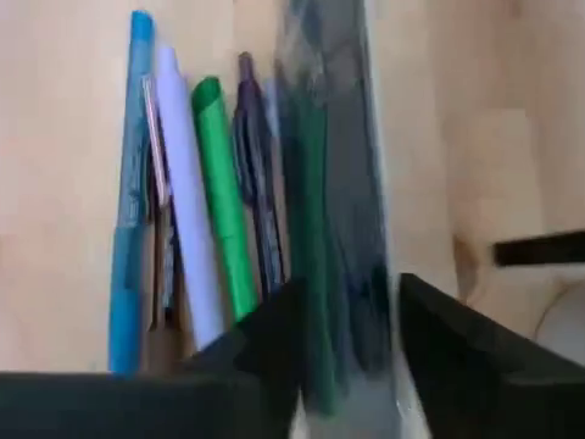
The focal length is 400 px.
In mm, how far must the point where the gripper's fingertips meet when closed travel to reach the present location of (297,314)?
28

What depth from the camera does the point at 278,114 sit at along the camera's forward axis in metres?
0.162

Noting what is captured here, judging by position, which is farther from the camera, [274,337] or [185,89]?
[185,89]

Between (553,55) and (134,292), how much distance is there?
213 millimetres

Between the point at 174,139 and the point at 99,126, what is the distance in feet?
0.123

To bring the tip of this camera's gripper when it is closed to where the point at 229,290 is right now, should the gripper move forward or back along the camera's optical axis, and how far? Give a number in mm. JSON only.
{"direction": "forward", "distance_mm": 41}

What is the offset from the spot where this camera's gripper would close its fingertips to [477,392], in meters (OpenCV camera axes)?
(0.013, 0.008, -0.048)

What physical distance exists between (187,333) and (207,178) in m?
0.058

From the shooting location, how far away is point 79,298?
0.149 metres

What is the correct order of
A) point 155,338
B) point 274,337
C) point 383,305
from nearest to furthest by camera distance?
point 274,337, point 383,305, point 155,338

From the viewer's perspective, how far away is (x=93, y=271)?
0.496ft

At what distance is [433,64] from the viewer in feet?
0.575

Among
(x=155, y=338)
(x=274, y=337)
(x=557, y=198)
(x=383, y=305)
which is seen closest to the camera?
(x=274, y=337)

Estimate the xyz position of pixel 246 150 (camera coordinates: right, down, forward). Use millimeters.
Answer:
(-18, -27, 156)

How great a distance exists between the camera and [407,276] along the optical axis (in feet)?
0.337

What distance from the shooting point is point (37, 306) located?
0.148 meters

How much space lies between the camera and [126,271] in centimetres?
14.7

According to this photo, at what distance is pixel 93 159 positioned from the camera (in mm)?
157

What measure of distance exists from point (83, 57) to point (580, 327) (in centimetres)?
22.2

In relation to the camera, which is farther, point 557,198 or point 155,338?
point 557,198

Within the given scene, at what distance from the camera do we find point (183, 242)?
14.4 cm

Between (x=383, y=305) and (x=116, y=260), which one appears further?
(x=116, y=260)

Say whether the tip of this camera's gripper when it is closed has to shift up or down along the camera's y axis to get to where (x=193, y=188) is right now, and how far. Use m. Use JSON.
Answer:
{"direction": "up", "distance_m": 0.030}

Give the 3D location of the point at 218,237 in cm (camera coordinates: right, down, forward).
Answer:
(-2.7, 0.7, 15.0)

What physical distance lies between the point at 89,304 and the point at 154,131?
69 millimetres

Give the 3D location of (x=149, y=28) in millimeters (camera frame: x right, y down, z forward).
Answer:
(-58, -78, 163)
